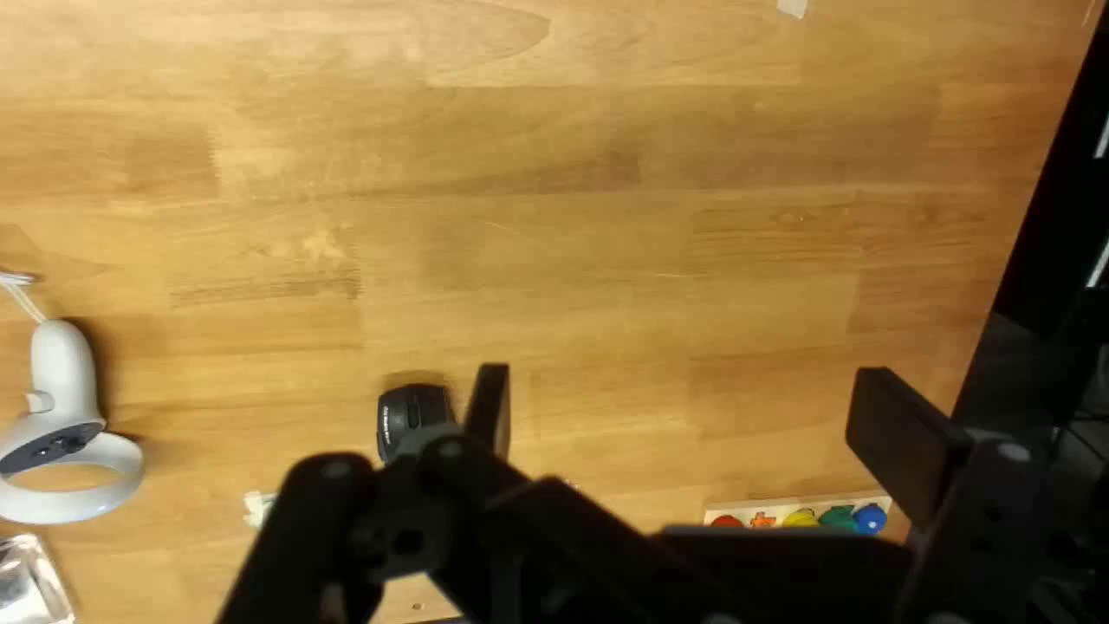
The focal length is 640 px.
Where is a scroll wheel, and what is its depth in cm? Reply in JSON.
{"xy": [412, 416], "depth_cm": 51.1}
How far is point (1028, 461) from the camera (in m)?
0.113
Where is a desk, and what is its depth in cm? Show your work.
Pixel: (563, 260)
Endpoints: (51, 311), (986, 311)
Apparent size = 986 − 51 = 935 px
Physical size ≈ 77.4 cm
Distance from the camera = focal length × physical size ÷ apparent size = 640 × 77.4 ÷ 935 = 53.0 cm
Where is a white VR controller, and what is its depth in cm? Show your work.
Pixel: (64, 390)
Endpoints: (72, 324), (72, 523)
Apparent size = 523 − 324 = 199 px
Physical size ≈ 13.5 cm
Distance from the camera = focal length × physical size ÷ apparent size = 640 × 13.5 ÷ 199 = 43.4 cm
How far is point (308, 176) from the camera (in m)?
0.439
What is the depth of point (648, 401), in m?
0.578
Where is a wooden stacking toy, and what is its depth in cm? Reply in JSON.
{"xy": [745, 511], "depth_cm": 65.2}
